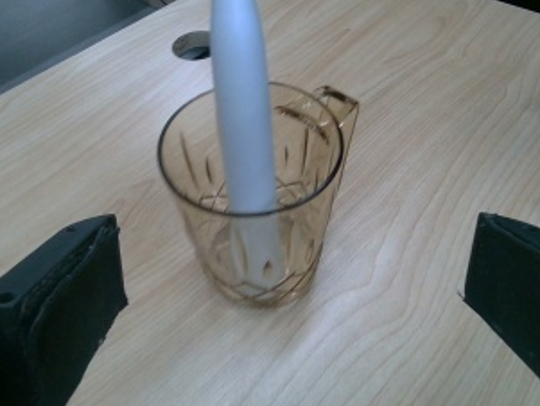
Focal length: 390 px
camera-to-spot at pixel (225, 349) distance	21.0cm.
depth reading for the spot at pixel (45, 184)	27.7cm.
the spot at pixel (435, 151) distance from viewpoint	28.7cm.
